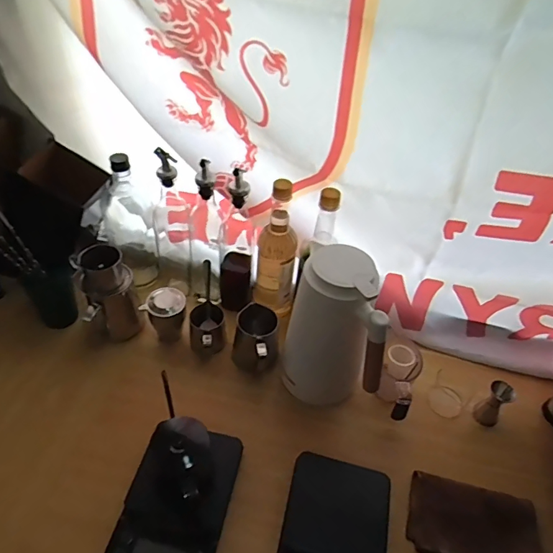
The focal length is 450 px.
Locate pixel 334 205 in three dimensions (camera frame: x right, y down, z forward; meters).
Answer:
(0.085, -0.103, 0.665)

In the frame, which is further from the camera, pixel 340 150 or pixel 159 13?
pixel 340 150

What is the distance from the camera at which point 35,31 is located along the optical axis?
2.100 ft

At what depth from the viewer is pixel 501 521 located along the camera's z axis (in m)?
0.606

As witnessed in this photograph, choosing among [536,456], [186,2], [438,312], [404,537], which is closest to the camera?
[186,2]

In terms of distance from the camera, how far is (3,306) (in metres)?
0.815

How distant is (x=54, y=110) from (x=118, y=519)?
60.0 cm

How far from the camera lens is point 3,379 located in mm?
721

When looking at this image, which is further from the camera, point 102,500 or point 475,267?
point 475,267

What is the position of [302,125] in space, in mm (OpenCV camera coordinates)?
(35, -206, 623)

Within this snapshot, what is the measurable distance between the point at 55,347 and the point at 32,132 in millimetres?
371

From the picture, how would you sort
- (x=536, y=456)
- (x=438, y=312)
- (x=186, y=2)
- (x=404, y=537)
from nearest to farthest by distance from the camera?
(x=186, y=2)
(x=404, y=537)
(x=536, y=456)
(x=438, y=312)

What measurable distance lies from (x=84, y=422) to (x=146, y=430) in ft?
0.335

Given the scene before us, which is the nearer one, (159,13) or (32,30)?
(159,13)

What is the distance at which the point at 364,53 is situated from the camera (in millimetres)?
549

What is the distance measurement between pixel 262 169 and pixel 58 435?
51.0 centimetres

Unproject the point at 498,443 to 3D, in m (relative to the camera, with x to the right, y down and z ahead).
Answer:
(0.338, 0.254, 0.695)

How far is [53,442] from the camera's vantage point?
0.655 meters

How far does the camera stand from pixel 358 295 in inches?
22.27

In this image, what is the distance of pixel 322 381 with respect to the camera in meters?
0.698

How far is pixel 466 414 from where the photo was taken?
0.721m

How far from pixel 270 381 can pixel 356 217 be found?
302mm

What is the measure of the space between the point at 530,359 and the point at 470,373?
0.114 meters
